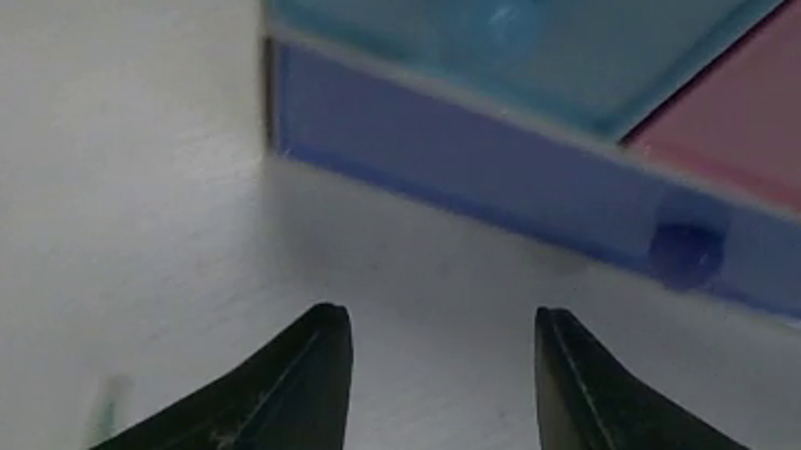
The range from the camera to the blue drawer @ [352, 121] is 211 mm.
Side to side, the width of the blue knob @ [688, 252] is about 19 mm.
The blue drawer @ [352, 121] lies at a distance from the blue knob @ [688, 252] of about 91 mm.
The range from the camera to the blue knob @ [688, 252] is 218 mm.
